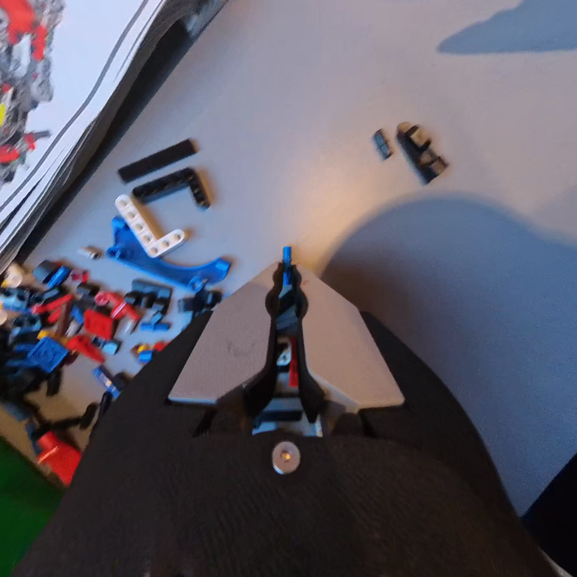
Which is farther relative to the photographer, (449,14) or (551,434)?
(551,434)

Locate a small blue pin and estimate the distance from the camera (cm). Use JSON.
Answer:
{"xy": [286, 255], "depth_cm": 14.9}

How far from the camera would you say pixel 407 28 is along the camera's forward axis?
14.3cm

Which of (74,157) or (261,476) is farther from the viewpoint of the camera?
(74,157)

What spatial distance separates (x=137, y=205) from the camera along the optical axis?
0.14m

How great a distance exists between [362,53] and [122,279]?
19.9 cm

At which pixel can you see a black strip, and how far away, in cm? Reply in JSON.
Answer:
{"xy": [157, 160], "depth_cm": 14.2}

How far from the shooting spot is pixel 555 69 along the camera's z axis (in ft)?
0.48

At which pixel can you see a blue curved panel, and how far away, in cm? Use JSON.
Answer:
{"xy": [162, 265], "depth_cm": 14.6}

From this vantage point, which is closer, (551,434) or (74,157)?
(74,157)

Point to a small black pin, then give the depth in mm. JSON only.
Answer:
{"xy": [382, 144], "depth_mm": 146}

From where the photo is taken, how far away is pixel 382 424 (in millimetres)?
59

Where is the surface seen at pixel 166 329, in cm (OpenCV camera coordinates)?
(-7.7, 2.6, 15.2)

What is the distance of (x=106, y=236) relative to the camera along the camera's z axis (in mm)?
149

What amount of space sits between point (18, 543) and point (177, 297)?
15.4 centimetres

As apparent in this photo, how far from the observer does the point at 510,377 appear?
6.55 inches

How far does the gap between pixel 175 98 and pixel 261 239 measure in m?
0.10

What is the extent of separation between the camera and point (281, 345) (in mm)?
152

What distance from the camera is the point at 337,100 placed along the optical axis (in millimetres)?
146

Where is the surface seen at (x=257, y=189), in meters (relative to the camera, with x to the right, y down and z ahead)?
(-0.019, -0.061, 0.150)

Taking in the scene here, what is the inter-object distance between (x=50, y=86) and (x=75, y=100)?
0.045 feet
